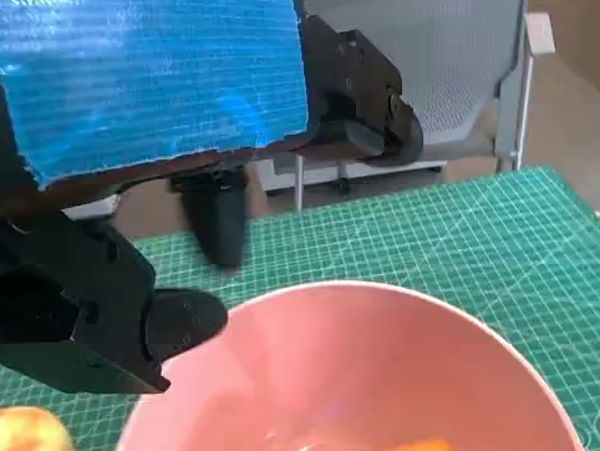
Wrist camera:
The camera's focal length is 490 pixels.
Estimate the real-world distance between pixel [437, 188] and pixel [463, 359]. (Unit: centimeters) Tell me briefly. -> A string stretched from pixel [437, 188] to pixel [463, 359] would measure 26.0 cm.
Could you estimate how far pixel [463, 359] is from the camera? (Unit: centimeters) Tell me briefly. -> Looking through the camera, pixel [463, 359] is about 24.9 cm away.
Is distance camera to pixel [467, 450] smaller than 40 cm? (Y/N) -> Y
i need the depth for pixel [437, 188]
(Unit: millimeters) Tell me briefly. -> From the lens, pixel [437, 188] is about 481 mm away.
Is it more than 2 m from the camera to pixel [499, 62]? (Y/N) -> N
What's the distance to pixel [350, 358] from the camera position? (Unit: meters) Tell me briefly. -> From the viewpoint of this photo, pixel [350, 358] is 0.283 m away.
